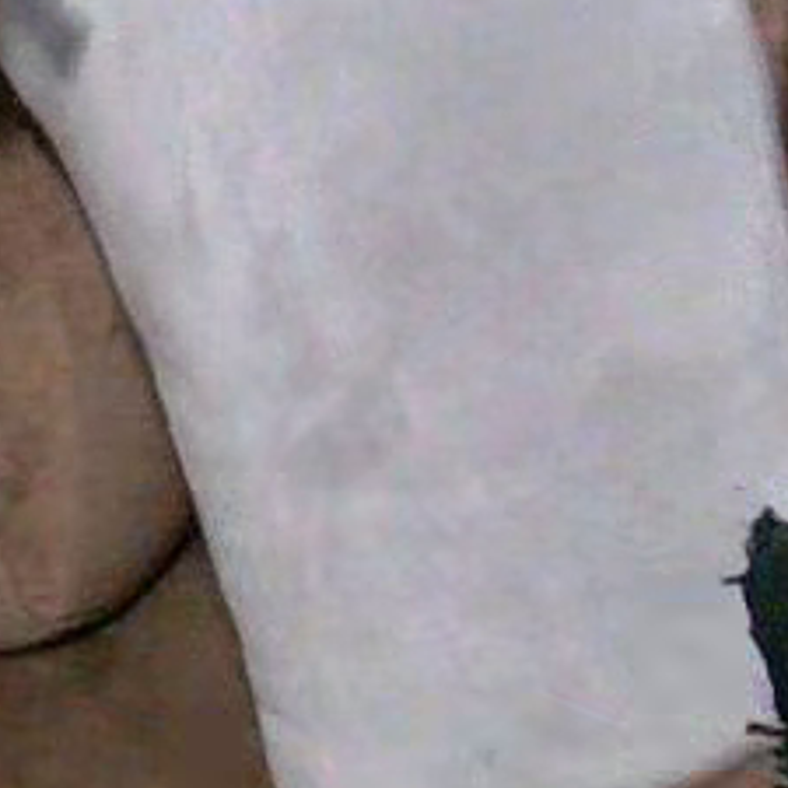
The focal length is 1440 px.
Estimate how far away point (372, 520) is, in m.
0.489
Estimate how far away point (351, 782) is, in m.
0.505
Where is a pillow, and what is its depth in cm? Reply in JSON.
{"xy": [376, 33], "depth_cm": 45.0}
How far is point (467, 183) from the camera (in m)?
0.469
